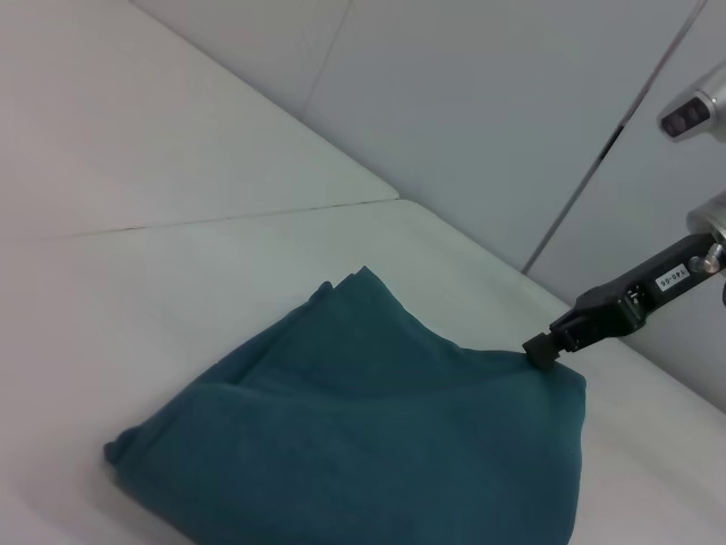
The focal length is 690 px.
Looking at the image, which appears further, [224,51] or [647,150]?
[224,51]

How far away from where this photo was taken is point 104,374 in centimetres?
35.9

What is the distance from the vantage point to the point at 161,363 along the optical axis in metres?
0.39

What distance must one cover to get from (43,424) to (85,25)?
0.70m

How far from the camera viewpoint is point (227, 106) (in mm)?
855

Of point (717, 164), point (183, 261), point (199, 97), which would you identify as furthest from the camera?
point (199, 97)

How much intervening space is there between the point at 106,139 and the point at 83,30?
323 millimetres

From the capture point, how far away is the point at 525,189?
79.4 cm

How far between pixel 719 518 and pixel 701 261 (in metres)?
0.20

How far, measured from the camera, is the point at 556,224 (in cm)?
78.2

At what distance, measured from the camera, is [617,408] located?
0.61m

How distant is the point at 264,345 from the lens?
0.44m

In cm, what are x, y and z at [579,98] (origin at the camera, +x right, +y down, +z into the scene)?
(23.8, -19.0, 74.2)

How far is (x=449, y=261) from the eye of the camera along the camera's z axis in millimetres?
744

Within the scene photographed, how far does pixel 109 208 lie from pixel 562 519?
370 millimetres

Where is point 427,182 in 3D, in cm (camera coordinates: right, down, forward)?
(9.0, -11.8, 86.6)

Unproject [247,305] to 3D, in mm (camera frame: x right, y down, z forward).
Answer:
(-74, 21, 479)

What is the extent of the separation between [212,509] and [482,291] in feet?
1.49

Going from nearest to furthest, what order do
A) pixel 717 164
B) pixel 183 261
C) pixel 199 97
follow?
pixel 183 261
pixel 717 164
pixel 199 97

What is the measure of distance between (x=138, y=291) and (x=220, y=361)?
7.4cm

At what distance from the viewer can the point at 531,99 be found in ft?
2.53

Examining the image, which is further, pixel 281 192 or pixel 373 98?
pixel 373 98

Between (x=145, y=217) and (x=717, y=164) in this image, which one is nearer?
(x=145, y=217)
